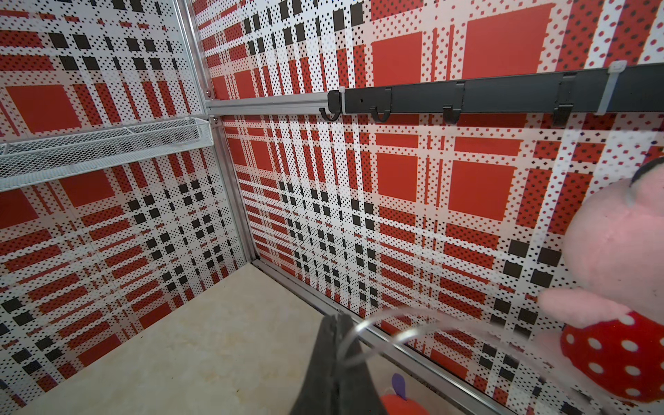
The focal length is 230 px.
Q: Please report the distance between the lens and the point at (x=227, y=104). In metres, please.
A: 0.538 m
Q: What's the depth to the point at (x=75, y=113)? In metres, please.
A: 0.457 m
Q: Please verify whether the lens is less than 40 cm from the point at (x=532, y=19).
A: yes
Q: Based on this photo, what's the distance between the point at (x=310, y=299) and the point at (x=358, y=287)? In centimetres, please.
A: 14.9 cm
